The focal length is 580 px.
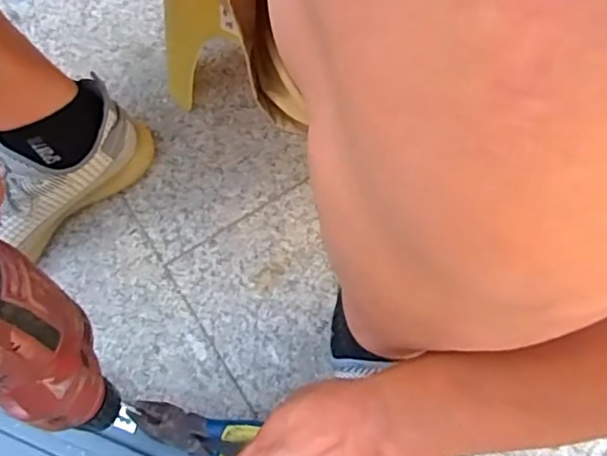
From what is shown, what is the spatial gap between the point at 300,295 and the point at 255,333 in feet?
0.20

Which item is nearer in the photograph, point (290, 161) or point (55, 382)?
point (55, 382)

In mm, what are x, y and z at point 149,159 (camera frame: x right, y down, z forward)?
(-185, -82, 686)

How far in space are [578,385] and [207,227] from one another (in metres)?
0.47

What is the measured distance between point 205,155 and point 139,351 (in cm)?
24.1

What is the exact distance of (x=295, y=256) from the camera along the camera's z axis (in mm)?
653

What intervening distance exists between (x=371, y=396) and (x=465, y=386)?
0.09 metres

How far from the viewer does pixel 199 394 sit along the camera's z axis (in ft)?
1.96

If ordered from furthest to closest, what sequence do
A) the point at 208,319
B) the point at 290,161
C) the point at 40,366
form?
the point at 290,161 → the point at 208,319 → the point at 40,366

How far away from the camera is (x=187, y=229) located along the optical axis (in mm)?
665

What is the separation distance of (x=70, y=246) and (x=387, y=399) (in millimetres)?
434

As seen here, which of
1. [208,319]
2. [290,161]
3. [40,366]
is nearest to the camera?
[40,366]

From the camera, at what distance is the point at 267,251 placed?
2.149 ft

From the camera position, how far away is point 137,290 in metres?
0.64

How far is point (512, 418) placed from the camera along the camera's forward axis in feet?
1.00

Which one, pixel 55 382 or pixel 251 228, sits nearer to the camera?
pixel 55 382

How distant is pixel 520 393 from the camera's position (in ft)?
0.95

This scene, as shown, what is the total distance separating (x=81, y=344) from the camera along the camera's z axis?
0.37 meters

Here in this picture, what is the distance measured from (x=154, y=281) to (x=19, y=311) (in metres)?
0.34

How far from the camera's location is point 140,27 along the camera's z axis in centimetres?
78.0

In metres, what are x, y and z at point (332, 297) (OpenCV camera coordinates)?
(0.029, 0.074, 0.636)

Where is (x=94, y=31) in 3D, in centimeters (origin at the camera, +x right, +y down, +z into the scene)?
(-29.0, -27.1, 78.1)
